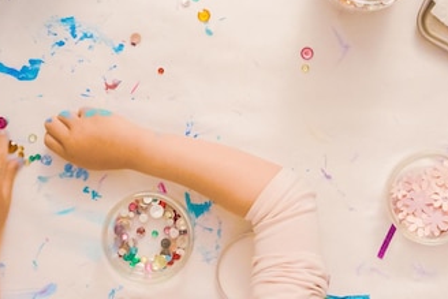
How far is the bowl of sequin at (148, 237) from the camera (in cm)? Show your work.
Opposite edges: (103, 237), (193, 237)
Actual size ≈ 9.5 cm
Size in the image = 193 − 103 = 90 px
Focal length ≈ 730 px
Depth = focal length × actual size ÷ size in the image = 730 × 9.5 ÷ 90 = 77.1 cm
